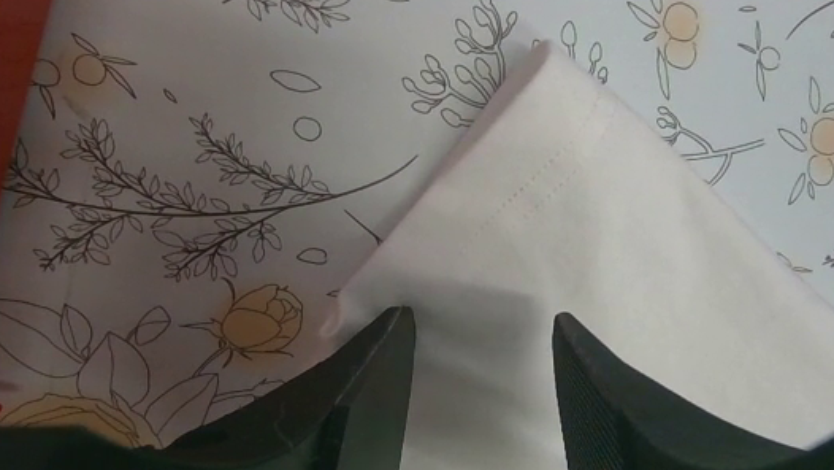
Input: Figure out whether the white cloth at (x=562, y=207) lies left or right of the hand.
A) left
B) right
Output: B
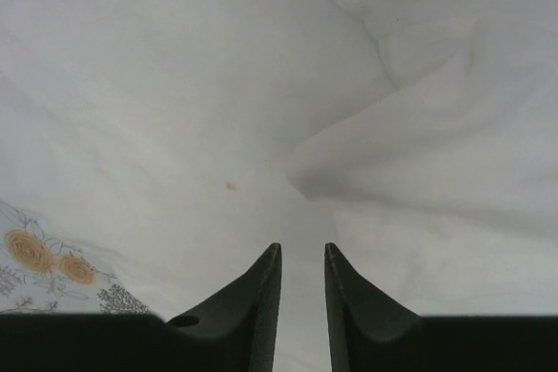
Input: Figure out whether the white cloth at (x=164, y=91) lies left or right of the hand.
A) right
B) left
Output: B
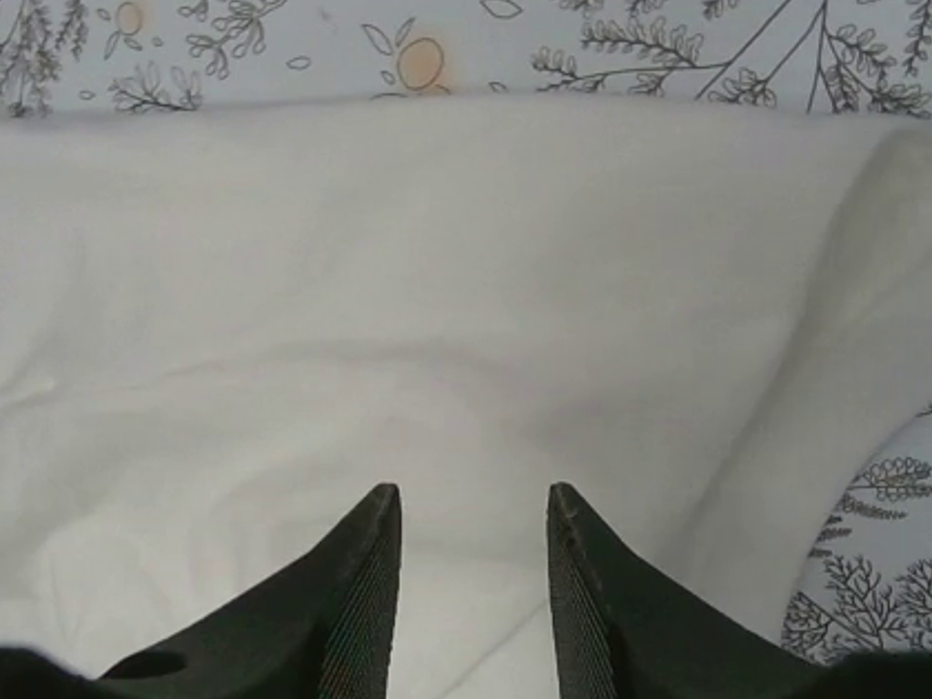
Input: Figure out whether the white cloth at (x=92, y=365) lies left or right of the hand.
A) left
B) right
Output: A
